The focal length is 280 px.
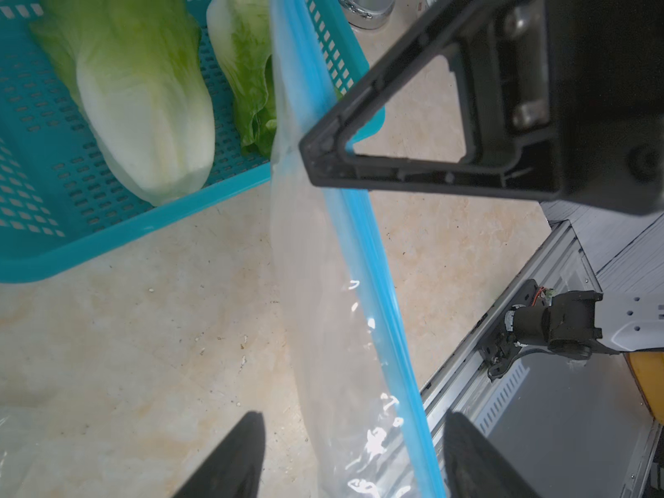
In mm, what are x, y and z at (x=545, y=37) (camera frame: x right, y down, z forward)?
(51, -47, 67)

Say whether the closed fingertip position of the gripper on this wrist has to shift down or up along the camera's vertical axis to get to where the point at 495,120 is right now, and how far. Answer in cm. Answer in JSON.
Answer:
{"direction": "up", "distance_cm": 9.0}

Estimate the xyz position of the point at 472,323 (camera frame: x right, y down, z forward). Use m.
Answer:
(0.234, 0.116, 0.445)

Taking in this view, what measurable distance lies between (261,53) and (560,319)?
485 millimetres

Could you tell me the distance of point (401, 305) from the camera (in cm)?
39.8

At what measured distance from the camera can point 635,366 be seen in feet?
1.96

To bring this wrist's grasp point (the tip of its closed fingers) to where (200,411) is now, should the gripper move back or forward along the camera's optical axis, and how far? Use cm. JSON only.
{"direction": "forward", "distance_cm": 18.9}

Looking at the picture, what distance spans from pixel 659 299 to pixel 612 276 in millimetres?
387

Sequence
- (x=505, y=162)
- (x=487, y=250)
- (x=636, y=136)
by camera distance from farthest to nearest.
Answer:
(x=487, y=250) > (x=505, y=162) > (x=636, y=136)

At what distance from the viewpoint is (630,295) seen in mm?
324

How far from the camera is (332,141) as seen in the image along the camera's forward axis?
3.49 inches

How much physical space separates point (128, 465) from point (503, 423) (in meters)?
0.51

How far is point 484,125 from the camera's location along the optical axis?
0.279 ft

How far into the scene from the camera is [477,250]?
1.570 ft

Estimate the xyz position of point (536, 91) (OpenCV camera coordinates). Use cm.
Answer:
(5.3, -3.8, 7.2)

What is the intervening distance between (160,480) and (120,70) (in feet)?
1.07

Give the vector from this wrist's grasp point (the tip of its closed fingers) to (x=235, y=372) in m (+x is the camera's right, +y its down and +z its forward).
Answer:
(-0.108, 0.070, 0.208)

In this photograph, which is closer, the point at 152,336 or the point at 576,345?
the point at 152,336

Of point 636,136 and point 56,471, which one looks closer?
point 636,136

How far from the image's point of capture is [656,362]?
558 mm

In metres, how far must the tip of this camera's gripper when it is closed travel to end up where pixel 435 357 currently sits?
0.36

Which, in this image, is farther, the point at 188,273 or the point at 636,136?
the point at 188,273

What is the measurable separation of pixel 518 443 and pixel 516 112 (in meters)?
0.56

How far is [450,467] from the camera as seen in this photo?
0.266 ft

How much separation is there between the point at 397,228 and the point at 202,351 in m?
0.29

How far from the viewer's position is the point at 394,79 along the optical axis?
0.08 meters

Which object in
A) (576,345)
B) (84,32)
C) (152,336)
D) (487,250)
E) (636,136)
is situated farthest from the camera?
(487,250)
